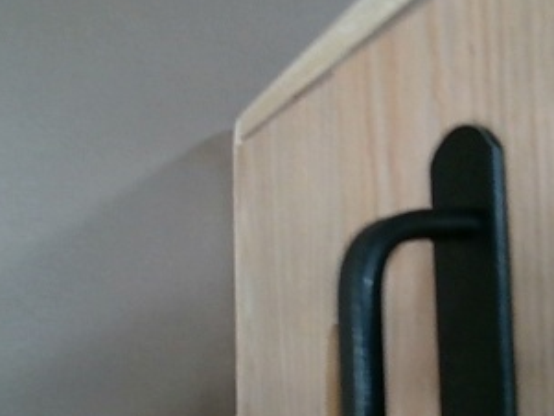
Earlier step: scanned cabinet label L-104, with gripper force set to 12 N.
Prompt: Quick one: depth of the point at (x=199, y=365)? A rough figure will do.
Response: 38 cm

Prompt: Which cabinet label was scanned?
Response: L-104

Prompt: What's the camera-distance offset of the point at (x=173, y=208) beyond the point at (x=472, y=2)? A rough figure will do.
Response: 21 cm

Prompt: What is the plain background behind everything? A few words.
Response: a plain grey surface

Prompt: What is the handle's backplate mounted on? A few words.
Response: a light wooden panel

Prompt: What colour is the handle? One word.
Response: Black

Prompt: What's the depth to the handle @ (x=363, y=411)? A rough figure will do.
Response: 15 cm

